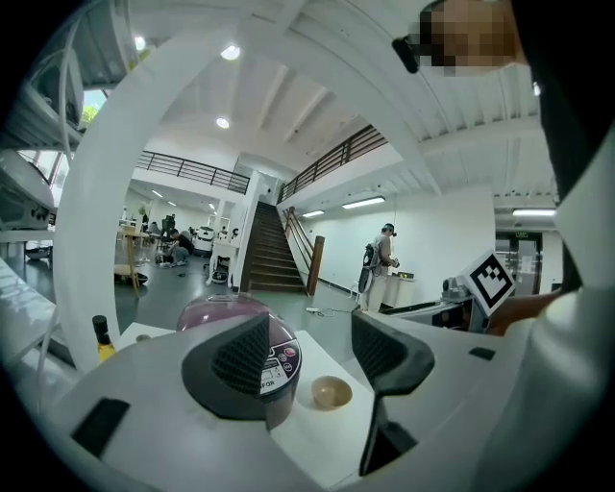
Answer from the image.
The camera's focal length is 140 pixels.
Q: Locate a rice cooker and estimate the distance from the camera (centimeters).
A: (279,348), 24 centimeters
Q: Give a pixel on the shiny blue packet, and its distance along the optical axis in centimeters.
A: can't see any shiny blue packet
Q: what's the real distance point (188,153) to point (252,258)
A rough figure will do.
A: 630 centimeters
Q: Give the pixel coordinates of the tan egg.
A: not found
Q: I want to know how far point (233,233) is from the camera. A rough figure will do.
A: 324 centimeters
